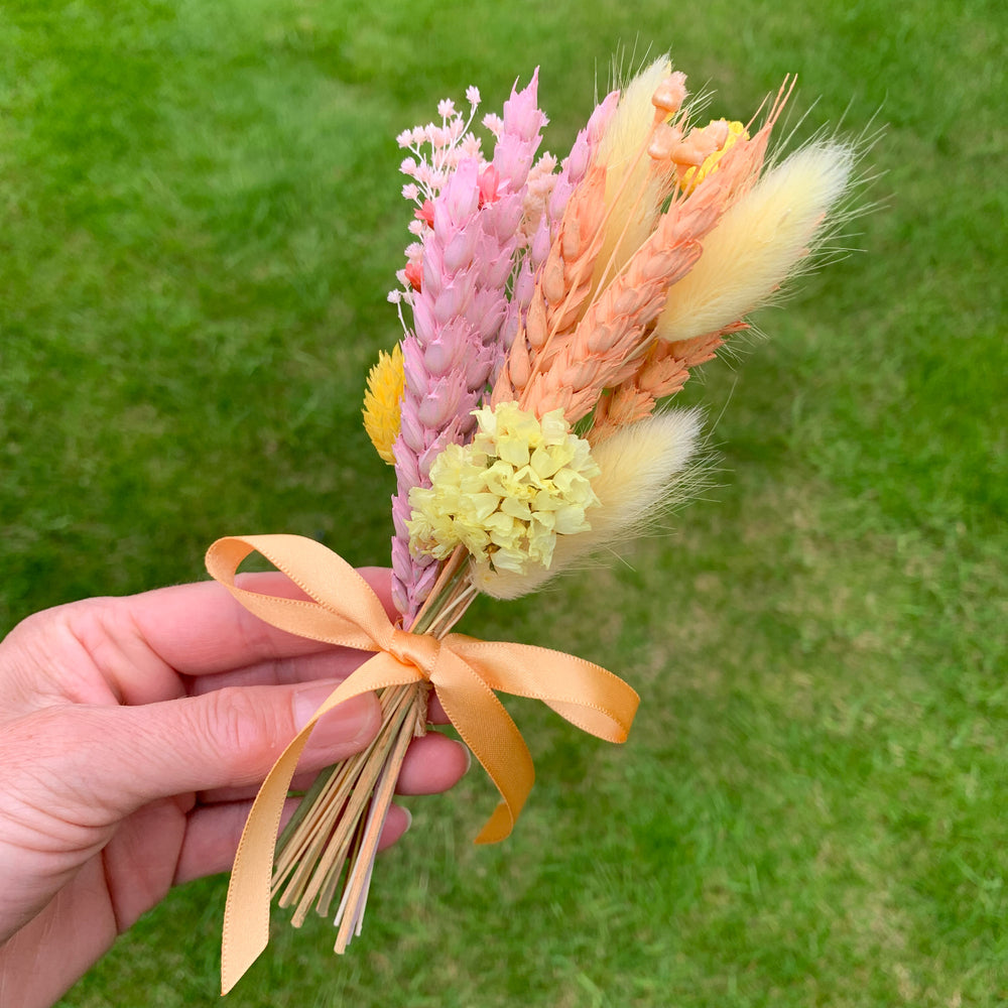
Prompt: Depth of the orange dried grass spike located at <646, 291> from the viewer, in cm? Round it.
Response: 16 cm, roughly.

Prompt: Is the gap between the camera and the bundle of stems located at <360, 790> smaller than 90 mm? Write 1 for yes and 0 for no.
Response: 0

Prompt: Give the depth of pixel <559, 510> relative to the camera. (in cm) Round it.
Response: The camera is 17 cm from pixel <559, 510>.

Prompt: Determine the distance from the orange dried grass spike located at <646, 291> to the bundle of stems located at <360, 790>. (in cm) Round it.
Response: I get 13 cm.

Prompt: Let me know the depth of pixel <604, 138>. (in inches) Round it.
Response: It's 7 in away.

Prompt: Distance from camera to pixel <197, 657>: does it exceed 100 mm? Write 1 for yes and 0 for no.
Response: 1

